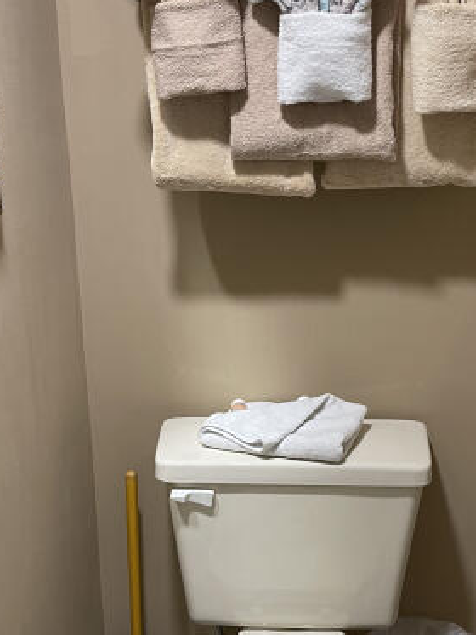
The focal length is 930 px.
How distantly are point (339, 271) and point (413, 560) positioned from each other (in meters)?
0.67

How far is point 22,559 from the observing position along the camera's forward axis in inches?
63.1

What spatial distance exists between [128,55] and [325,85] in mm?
440

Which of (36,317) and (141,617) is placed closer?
(36,317)

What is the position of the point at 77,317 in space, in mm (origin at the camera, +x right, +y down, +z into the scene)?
(-324, 1, 1910)

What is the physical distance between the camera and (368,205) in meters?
1.80

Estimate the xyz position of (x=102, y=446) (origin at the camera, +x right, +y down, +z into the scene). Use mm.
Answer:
(-289, 278, 2009)

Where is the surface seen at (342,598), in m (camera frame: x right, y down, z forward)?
(0.20, 0.55, 1.79)

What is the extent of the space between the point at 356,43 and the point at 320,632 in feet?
3.53

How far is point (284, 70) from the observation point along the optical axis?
1543 mm

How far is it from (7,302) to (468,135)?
0.83m

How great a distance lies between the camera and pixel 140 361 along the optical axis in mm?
1943

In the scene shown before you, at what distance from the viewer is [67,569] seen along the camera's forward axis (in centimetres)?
185

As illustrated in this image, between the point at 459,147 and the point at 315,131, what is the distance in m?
0.26

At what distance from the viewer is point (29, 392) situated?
1.64 meters

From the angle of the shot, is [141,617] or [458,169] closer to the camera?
[458,169]

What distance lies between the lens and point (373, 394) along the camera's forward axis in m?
1.90

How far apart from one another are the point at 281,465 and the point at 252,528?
0.48 feet

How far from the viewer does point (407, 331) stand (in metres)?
1.86

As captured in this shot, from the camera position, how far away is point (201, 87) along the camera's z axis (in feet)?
5.17
